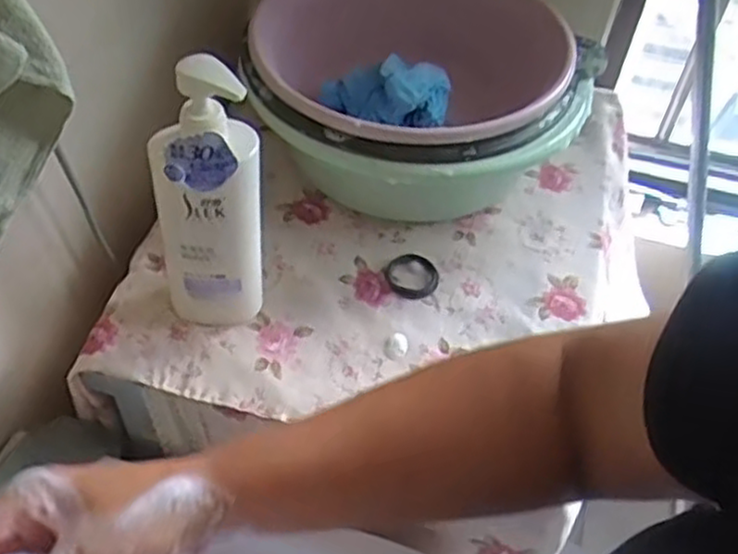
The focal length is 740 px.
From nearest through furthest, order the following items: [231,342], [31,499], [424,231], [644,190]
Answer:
1. [31,499]
2. [231,342]
3. [424,231]
4. [644,190]

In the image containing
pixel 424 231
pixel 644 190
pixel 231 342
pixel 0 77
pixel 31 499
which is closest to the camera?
pixel 31 499

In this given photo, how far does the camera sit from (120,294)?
0.729 metres

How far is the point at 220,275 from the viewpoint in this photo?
664 mm

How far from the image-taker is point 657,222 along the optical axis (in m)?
1.245

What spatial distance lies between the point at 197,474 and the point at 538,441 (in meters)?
0.169

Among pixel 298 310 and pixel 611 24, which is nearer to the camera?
pixel 298 310

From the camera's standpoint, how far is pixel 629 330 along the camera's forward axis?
1.215ft

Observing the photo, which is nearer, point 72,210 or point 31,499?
point 31,499

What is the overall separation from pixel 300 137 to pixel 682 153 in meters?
0.707

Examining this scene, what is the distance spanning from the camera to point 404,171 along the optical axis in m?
0.692

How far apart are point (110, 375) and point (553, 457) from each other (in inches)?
17.59

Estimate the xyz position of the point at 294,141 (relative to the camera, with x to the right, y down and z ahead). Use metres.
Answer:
(-0.073, -0.133, 0.729)

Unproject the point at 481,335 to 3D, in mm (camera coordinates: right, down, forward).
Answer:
(111, 58, 736)

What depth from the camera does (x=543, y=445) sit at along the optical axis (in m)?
0.365

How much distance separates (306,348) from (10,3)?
0.403 meters

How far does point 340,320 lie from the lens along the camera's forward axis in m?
0.731

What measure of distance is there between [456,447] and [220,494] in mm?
120

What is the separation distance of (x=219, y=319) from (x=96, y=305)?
195mm

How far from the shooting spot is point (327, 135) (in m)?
0.712

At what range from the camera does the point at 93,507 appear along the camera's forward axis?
1.163 feet

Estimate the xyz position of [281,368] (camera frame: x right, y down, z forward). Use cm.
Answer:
(-8.1, 8.5, 69.0)
